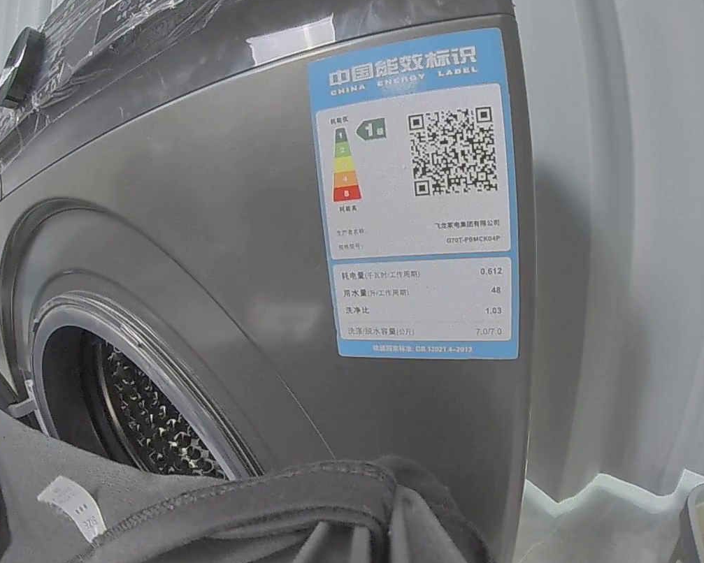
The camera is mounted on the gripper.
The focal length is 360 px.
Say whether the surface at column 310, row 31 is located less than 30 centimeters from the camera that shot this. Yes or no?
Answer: Yes
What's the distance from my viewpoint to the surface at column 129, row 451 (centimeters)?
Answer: 39 centimeters
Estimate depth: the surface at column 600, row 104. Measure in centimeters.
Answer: 50 centimeters
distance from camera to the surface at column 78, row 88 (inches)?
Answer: 6 inches
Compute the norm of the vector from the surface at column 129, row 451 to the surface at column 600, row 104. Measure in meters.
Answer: 0.88 meters
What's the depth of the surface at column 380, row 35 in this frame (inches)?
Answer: 4 inches
